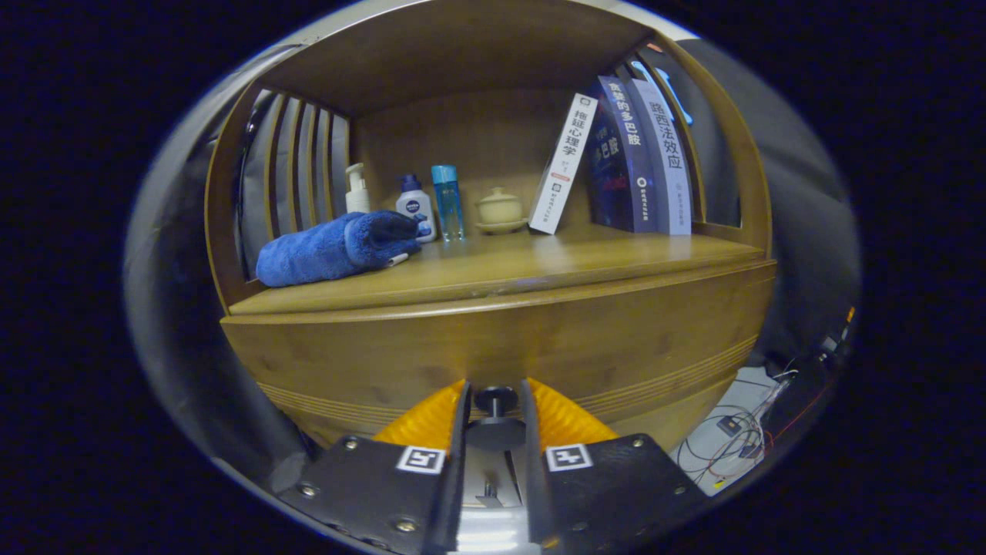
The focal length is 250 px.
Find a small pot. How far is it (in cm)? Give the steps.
Pixel: (498, 206)
Edge pixels: (477, 208), (520, 202)
Apparent span = sqrt((520 - 477)^2 + (208 - 202)^2) = 43 px
Physical span ≈ 6.6 cm
Distance from the camera = focal length * physical span / apparent span = 250 * 6.6 / 43 = 38.4 cm
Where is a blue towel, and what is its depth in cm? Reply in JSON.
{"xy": [347, 247], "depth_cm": 18.8}
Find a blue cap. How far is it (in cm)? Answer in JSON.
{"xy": [443, 172], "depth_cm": 35.3}
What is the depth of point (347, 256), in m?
0.192
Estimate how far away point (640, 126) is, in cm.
21.5
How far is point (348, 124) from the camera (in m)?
0.343
